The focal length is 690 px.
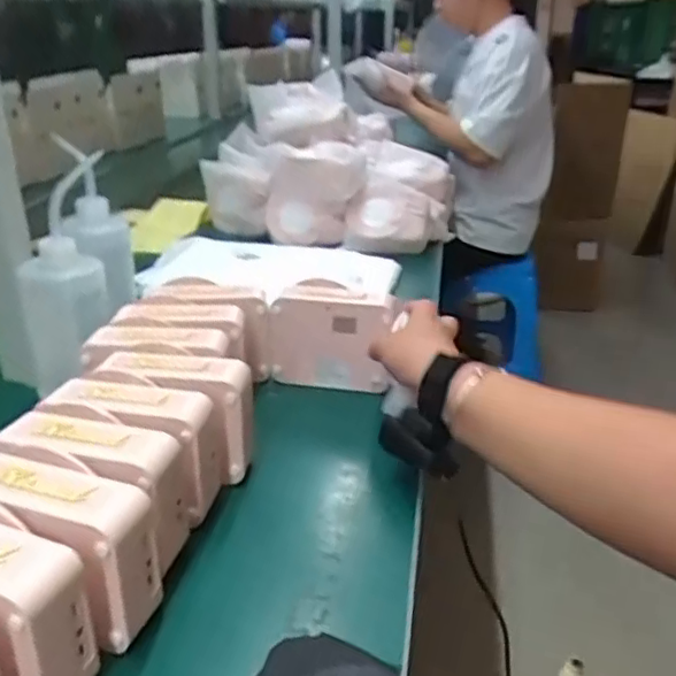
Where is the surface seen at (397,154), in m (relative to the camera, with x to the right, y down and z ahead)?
(0.111, -0.342, 1.290)

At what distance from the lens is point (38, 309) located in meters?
0.63

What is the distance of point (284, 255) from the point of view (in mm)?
1081

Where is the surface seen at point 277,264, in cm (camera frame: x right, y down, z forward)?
(-9.2, -11.2, 105.7)

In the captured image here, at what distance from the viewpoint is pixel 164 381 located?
0.54 m

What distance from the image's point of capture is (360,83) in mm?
1925

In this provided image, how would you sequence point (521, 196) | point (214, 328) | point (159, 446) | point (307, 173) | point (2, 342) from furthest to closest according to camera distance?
point (521, 196), point (307, 173), point (2, 342), point (214, 328), point (159, 446)

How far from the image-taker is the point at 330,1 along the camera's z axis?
2.49 meters

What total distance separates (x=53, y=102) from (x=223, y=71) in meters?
1.06

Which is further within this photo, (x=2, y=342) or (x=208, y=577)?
(x=2, y=342)

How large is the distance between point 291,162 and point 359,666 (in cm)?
80.9

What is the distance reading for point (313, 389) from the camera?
720 millimetres

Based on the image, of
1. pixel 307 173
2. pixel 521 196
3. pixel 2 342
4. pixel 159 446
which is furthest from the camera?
pixel 521 196

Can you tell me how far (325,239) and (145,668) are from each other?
33.07 inches

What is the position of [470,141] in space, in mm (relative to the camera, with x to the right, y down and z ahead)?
(333, -492, 1733)

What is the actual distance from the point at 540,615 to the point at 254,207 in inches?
30.13

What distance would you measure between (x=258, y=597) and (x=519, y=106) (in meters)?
1.57

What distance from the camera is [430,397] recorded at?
540 mm

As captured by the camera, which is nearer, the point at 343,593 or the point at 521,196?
the point at 343,593

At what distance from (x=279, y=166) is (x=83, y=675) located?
84.3 cm

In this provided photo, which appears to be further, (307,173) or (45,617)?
(307,173)

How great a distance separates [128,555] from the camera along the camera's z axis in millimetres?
400

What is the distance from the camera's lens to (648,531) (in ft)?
1.36
